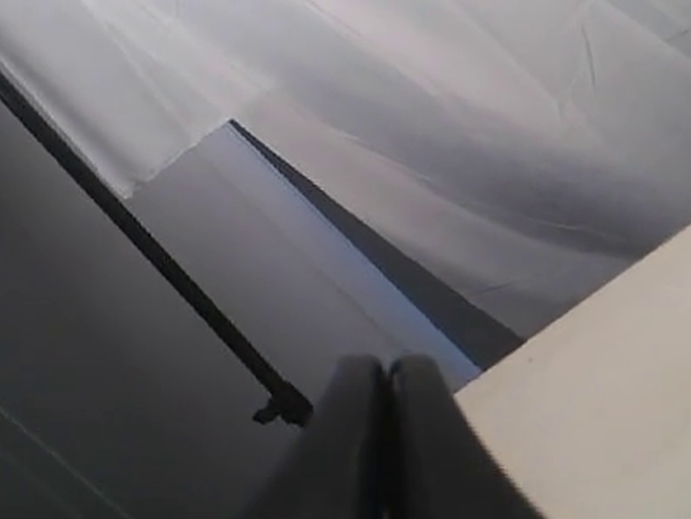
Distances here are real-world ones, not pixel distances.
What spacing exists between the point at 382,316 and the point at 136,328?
13.75 inches

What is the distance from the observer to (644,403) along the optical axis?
0.537 m

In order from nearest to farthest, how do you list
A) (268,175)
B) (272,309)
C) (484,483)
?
(484,483)
(268,175)
(272,309)

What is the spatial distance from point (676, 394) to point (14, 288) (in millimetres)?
980

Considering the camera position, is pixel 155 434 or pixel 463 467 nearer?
pixel 463 467

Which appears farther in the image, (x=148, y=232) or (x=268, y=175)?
(x=268, y=175)

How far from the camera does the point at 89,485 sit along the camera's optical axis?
140.2 cm

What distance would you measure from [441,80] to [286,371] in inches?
21.17

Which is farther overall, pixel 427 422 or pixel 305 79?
pixel 305 79

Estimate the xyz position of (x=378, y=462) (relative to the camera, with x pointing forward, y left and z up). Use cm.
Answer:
(9.2, -0.4, -2.1)

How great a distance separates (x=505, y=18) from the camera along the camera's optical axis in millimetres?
787

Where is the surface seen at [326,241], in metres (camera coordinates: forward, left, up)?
(1.119, 0.025, 0.024)

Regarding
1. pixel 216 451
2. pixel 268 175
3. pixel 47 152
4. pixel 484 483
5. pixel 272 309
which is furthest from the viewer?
pixel 216 451

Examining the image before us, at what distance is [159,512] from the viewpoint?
1.408 meters

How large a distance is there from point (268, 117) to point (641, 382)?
52.8cm

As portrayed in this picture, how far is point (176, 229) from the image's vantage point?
1138mm

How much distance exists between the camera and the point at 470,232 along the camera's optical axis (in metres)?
0.974

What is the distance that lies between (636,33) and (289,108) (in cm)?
36.7

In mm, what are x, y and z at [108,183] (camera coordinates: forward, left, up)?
(913, 249, 81)

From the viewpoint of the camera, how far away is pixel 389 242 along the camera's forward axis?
1.030 m

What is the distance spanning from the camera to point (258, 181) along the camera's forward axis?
1097mm

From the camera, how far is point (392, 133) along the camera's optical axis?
0.900m
